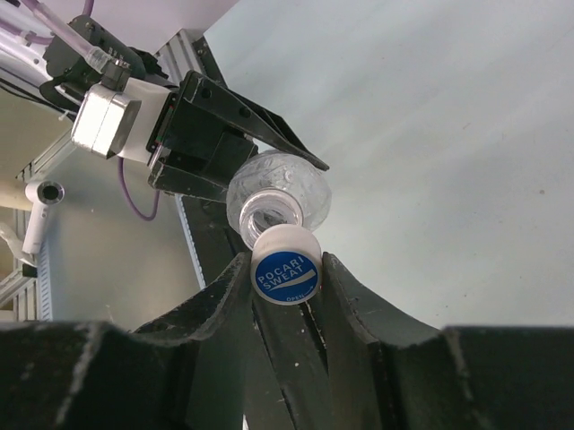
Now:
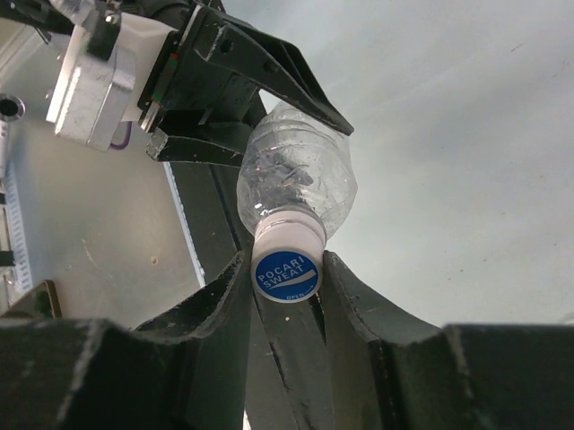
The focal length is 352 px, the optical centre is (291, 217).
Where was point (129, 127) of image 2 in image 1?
[156, 200]
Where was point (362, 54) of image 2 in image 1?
[348, 136]
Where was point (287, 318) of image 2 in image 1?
[296, 364]
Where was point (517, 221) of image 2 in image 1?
[487, 260]
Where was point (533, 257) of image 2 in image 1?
[504, 289]
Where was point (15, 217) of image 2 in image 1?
[45, 289]
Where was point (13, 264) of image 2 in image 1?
hidden
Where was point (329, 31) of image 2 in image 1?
[321, 120]
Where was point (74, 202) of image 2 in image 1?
[101, 271]
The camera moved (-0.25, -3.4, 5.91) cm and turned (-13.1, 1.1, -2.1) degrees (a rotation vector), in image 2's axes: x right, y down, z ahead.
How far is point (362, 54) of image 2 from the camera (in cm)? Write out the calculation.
In image 1: (348, 136)
Lens distortion: small
With the camera's turn undone = (348, 136) rotated by (13.1, -1.1, 2.1) degrees = (350, 48)
Parallax in x = 350 - 362 = -12 px
Pixels from centre = 350 - 291 = 59 px
Depth = (focal length * move right - pixels from centre * move ahead) / parallax = (352 * (-0.25) - 59 * 5.91) / (-12) = (-88 - 348.69) / (-12) = -436.69 / (-12) = 36.4 cm
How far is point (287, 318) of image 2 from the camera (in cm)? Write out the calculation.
In image 1: (296, 364)
Lens distortion: small
With the camera's turn undone = (296, 364) rotated by (13.1, -1.1, 2.1) degrees = (285, 276)
Parallax in y = 276 - 318 = -42 px
Pixels from centre = 276 - 217 = 59 px
Depth = (focal length * move down - pixels from centre * move ahead) / parallax = (352 * (-3.4) - 59 * 5.91) / (-42) = (-1196.8 - 348.69) / (-42) = -1545.49 / (-42) = 36.8 cm
